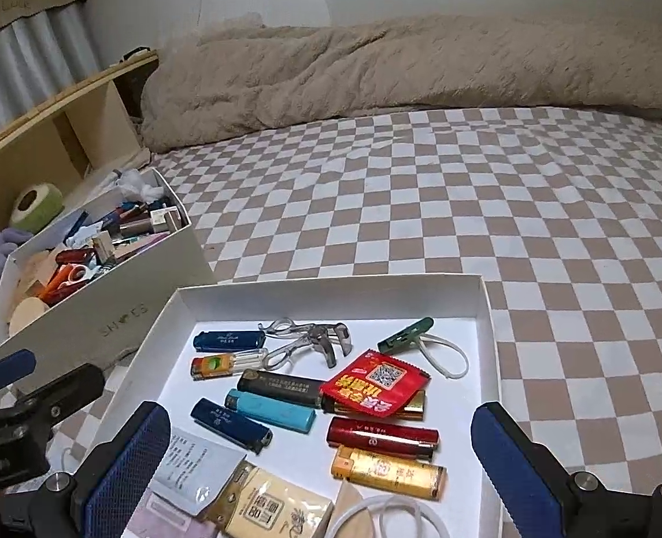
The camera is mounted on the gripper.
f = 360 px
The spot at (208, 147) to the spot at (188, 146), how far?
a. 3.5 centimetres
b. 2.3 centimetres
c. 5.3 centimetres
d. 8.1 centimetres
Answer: d.
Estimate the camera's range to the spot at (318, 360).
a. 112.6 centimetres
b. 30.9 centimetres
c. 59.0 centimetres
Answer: b.
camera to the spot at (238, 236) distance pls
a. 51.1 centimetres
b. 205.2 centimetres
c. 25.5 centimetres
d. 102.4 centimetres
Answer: a.
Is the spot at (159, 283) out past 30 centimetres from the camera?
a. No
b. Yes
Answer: b.
